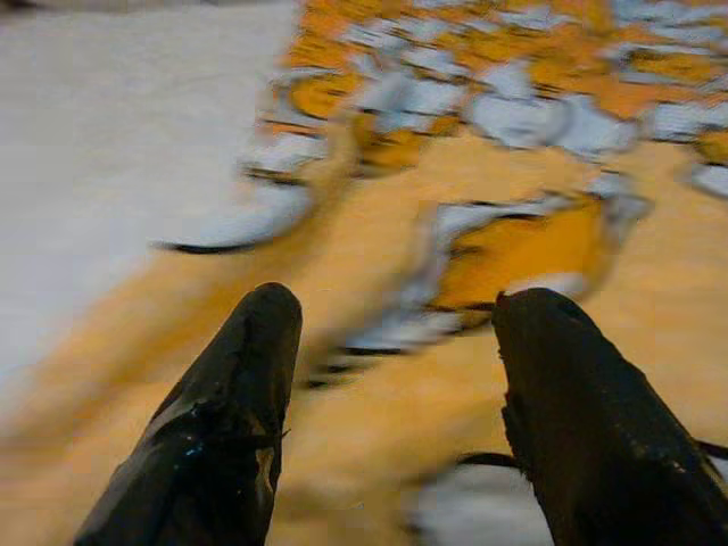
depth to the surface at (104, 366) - 21.2 cm
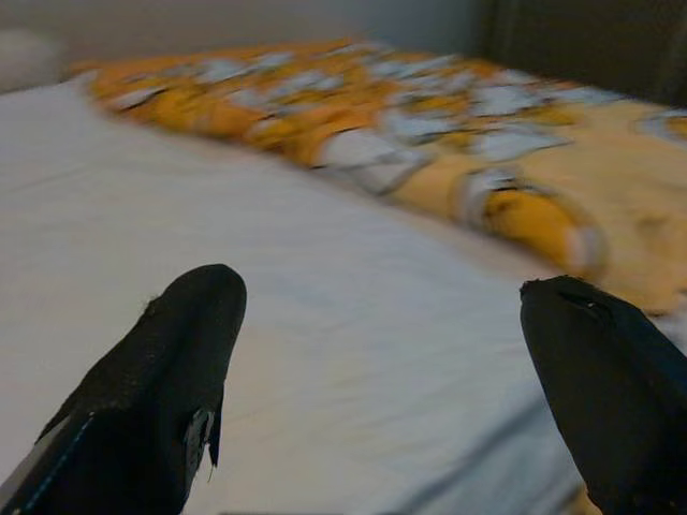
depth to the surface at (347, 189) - 53.7 cm
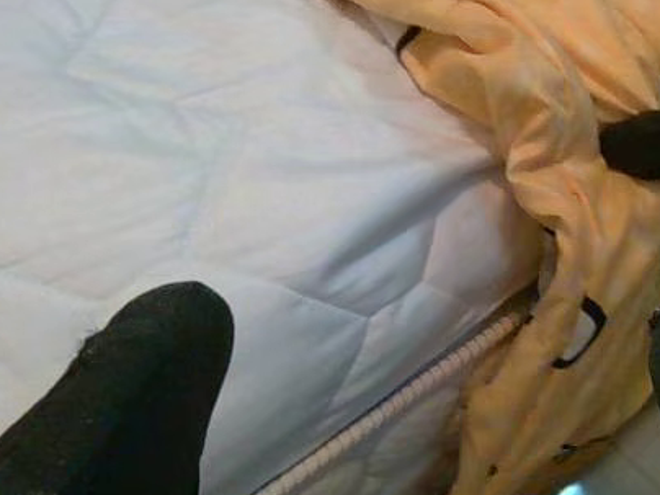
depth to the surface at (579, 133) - 28.1 cm
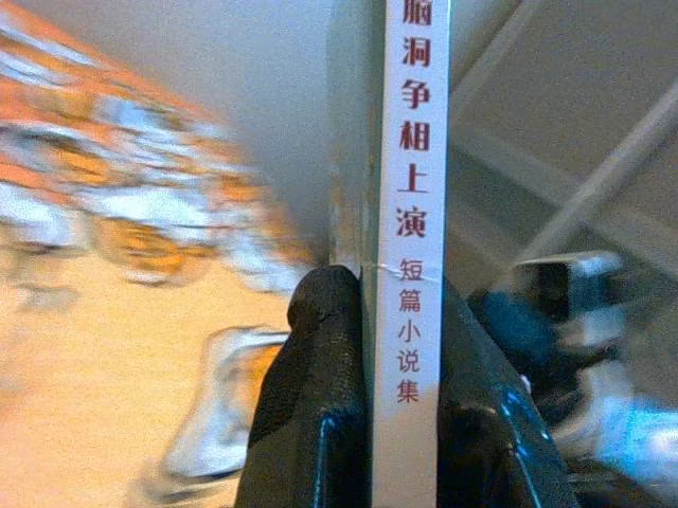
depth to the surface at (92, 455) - 28.4 cm
